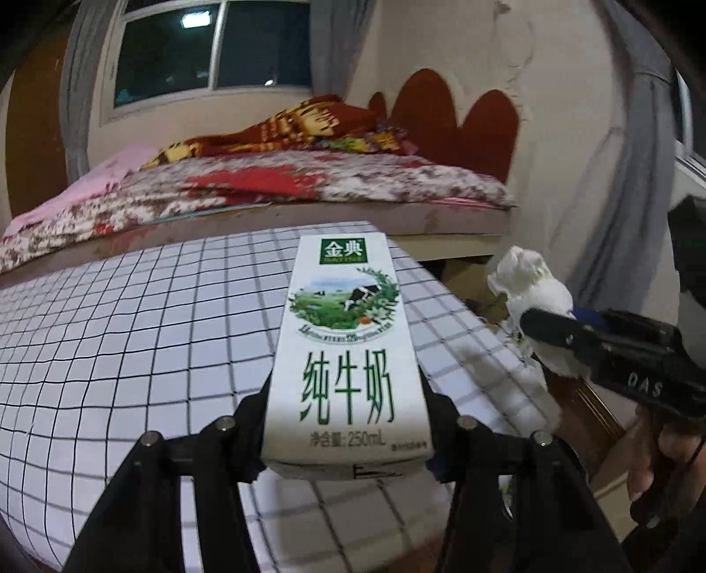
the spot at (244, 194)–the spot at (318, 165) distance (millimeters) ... 291
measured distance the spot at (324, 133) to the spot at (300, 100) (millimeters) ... 740
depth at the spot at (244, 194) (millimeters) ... 525
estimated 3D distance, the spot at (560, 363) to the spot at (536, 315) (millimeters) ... 37
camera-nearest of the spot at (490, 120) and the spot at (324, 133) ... spot at (490, 120)
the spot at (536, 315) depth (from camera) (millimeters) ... 132
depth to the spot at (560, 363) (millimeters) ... 126
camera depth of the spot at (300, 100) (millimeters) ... 1560
